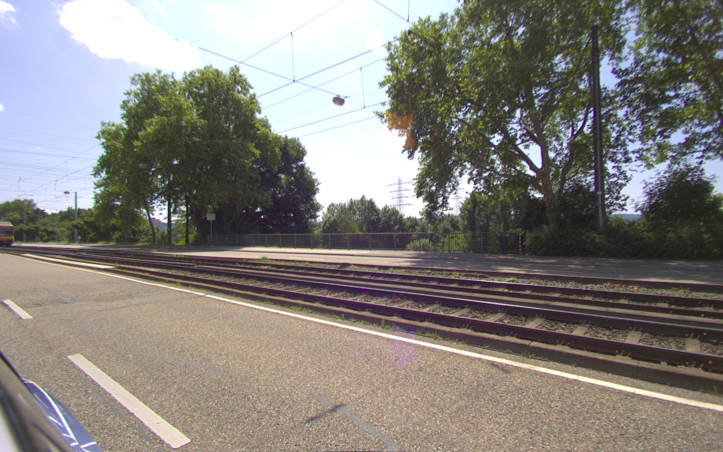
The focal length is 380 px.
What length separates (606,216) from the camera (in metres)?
18.5

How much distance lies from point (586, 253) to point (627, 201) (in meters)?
8.75

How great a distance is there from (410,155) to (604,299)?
15.2 meters

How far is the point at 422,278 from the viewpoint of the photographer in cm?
1238

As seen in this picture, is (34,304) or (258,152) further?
(258,152)

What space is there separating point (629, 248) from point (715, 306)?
11.1 m

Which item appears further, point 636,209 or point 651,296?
point 636,209

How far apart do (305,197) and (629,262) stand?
43.7m

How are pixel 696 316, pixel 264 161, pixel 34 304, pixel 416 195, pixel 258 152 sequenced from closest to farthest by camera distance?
pixel 696 316 < pixel 34 304 < pixel 416 195 < pixel 258 152 < pixel 264 161

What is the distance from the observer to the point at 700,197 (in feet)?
57.2

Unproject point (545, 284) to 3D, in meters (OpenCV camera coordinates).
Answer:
(5.12, 1.58, 10.14)

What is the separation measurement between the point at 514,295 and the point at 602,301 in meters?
2.00

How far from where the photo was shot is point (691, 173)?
21.4 metres

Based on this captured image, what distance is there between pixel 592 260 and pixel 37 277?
2286cm

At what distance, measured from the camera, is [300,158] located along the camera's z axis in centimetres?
5326

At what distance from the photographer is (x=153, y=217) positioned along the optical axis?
62140 mm

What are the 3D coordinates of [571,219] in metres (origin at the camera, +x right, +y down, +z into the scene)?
(11.17, -0.26, 19.44)

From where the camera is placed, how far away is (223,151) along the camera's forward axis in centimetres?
3821

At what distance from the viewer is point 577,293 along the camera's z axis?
8867 mm

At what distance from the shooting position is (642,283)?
9.97 metres

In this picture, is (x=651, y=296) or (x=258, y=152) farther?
(x=258, y=152)

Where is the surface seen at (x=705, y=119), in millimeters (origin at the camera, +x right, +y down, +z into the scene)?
(16460, -4812, 17668)

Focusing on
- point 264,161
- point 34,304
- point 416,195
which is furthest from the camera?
point 264,161
